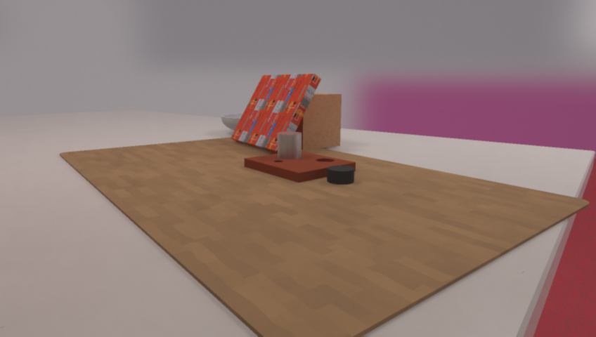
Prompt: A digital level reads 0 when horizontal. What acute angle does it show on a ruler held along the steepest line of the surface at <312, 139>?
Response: ~90°

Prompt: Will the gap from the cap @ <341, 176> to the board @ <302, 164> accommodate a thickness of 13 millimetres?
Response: No

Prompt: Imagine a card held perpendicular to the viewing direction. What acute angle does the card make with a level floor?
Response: ~78°

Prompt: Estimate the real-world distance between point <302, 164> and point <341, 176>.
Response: ~60 millimetres

